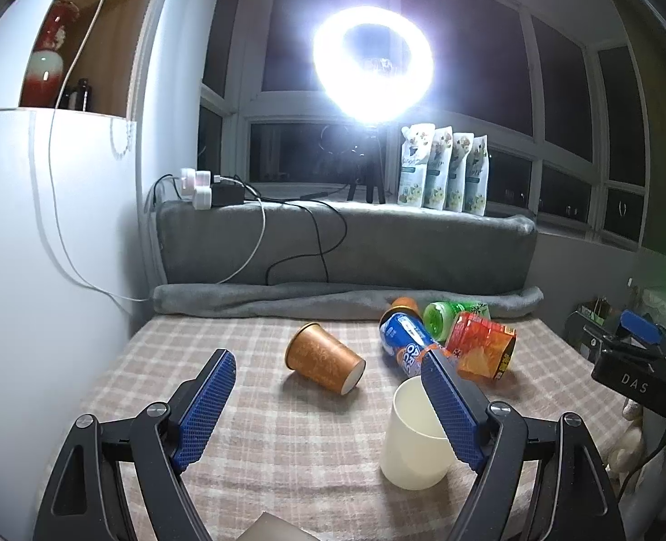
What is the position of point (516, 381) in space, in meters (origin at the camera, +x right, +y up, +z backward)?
(0.280, -0.165, -0.332)

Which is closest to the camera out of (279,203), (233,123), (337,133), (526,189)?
(279,203)

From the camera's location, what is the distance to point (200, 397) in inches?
3.09

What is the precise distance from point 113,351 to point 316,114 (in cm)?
116.0

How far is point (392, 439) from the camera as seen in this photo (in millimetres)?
192

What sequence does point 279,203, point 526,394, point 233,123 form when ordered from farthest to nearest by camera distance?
point 233,123, point 279,203, point 526,394

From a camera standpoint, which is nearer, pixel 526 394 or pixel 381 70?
pixel 526 394

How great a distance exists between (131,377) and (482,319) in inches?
20.02

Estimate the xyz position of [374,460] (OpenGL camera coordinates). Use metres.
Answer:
(0.042, -0.191, -0.231)

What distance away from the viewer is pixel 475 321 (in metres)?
0.348

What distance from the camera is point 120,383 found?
281 millimetres

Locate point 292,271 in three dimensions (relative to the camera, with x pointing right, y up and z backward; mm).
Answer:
(-77, -2, -530)

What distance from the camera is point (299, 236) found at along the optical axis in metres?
0.508

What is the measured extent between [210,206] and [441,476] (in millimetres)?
540

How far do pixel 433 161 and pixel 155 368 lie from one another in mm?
759

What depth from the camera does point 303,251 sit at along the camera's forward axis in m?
0.517

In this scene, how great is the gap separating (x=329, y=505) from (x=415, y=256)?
45.3 cm

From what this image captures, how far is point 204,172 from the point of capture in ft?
1.545

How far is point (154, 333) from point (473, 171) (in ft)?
2.759

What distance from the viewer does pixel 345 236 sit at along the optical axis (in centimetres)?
51.2

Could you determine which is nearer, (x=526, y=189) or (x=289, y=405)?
(x=289, y=405)

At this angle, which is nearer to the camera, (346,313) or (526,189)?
(346,313)

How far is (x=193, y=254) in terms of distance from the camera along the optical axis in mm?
507
